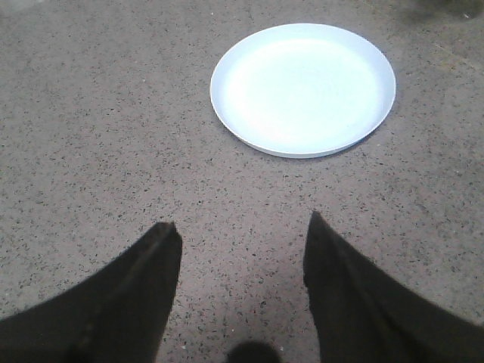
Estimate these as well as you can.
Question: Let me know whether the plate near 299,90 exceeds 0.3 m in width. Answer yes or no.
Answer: no

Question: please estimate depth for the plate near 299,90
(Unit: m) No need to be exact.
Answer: 0.39 m

